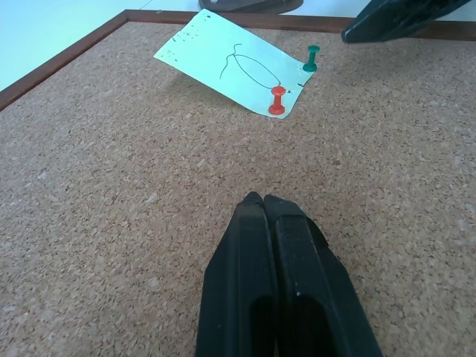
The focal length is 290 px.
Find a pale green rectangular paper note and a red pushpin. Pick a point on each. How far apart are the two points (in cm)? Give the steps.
Pale green rectangular paper note: pixel (213, 51), depth ~ 15.7 cm
Red pushpin: pixel (277, 109), depth ~ 14.3 cm
Offset across the image ~ 4.7 cm
Depth offset = 15.7 - 14.3 = 1.4 cm
Total distance = sqrt(offset across the image**2 + depth offset**2) = sqrt(4.7**2 + 1.4**2) = 4.9 cm
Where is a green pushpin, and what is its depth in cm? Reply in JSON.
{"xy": [309, 67], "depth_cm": 16.1}
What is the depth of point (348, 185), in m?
0.110
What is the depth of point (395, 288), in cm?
8.5
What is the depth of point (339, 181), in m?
0.112
